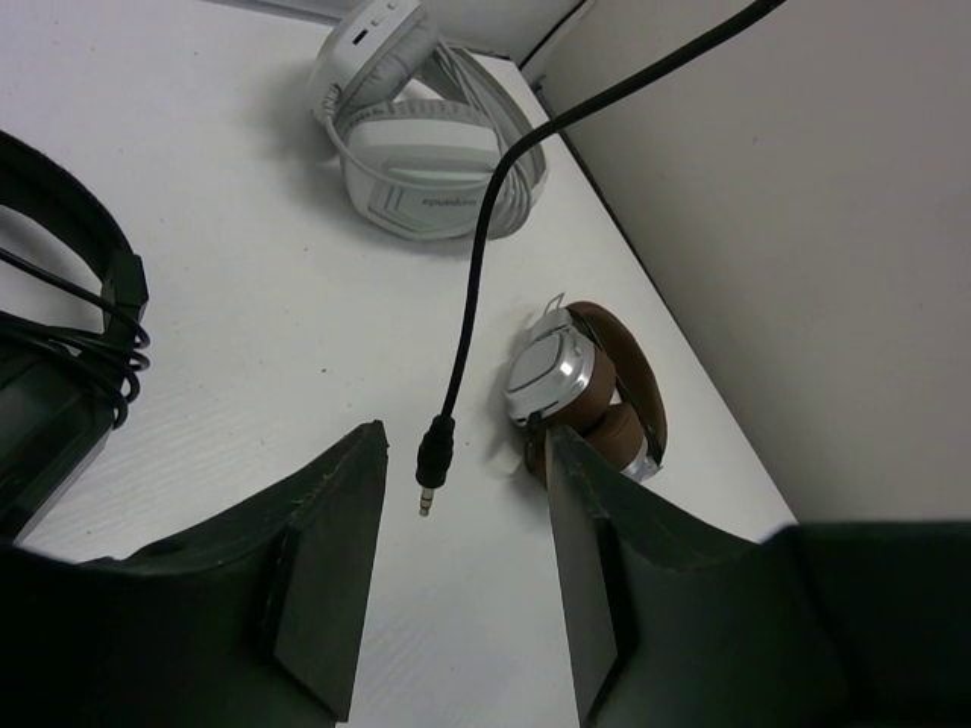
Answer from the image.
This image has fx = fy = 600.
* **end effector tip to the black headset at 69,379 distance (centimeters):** 13.9
